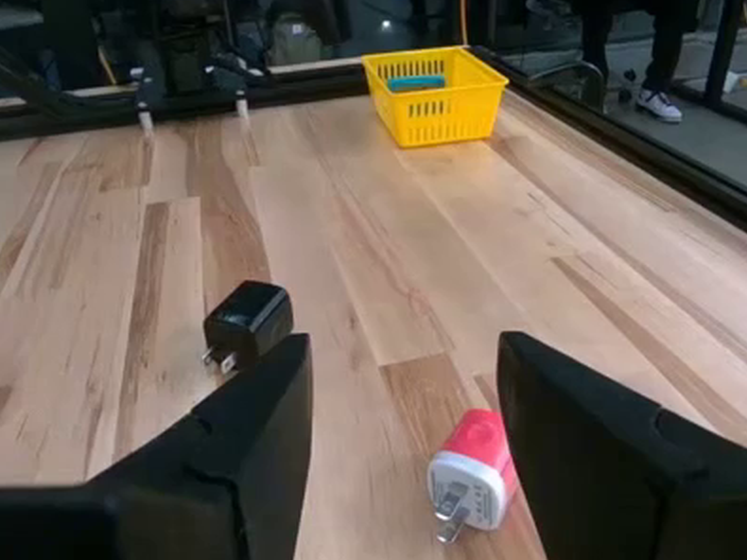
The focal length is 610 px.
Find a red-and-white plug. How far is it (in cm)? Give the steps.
Position in the image: (469, 475)
Endpoints: (460, 421), (481, 529)
Apparent size = √((481 - 460)² + (529 - 421)²) = 110 px
Physical size ≈ 4.0 cm
Distance = focal length · physical size / apparent size = 610 · 4.0 / 110 = 22.2 cm
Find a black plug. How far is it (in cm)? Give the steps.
Position in the image: (246, 324)
Endpoints: (204, 363), (284, 291)
Apparent size = √((284 - 204)² + (363 - 291)²) = 108 px
Physical size ≈ 5.8 cm
Distance = focal length · physical size / apparent size = 610 · 5.8 / 108 = 32.8 cm
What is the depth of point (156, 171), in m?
0.598
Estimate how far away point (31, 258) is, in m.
0.454
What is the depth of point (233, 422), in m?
0.071
